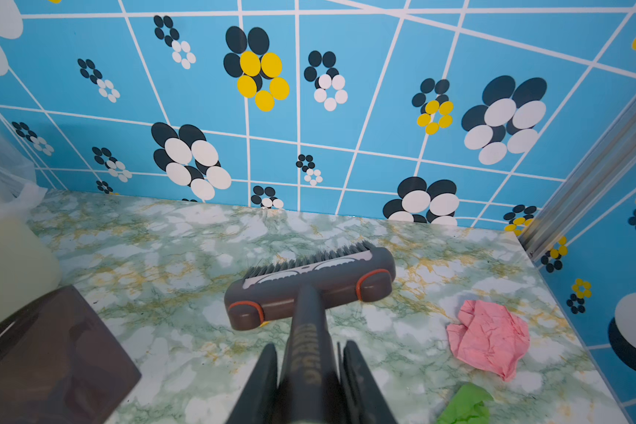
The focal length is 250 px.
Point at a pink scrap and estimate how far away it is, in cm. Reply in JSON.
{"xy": [489, 341], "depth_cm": 35.8}
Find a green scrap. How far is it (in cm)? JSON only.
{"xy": [462, 423], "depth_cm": 29.7}
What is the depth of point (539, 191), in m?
0.467
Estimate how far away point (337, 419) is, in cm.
6.6
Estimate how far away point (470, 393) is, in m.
0.321
